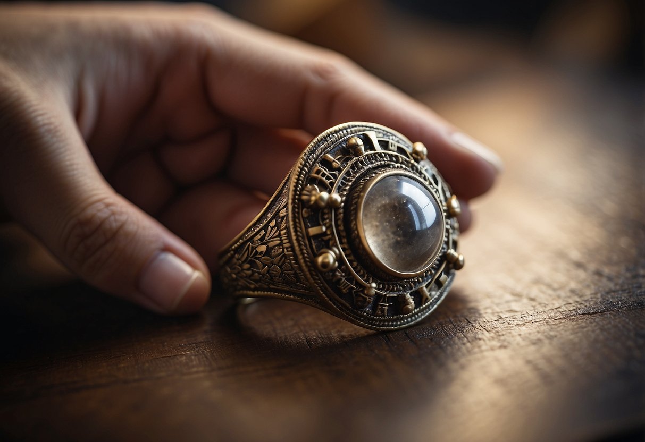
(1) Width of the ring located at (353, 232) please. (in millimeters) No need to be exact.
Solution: about 37 millimeters
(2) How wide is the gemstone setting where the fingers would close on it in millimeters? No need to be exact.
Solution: about 19 millimeters
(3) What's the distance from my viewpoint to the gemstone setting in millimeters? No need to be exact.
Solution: about 152 millimeters
